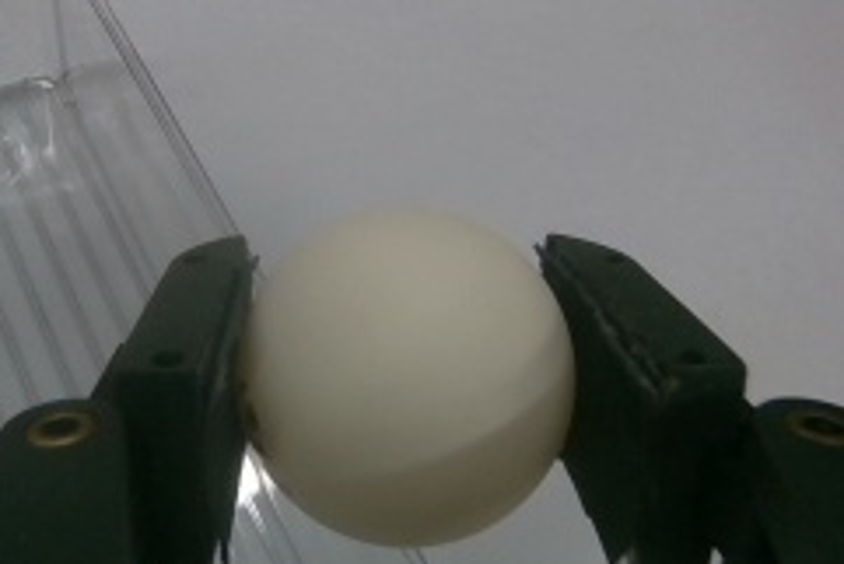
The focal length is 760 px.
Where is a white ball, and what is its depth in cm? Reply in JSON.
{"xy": [407, 366], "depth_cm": 7.8}
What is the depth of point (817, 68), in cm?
34.7
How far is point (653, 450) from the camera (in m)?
0.071
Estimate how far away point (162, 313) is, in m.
0.085
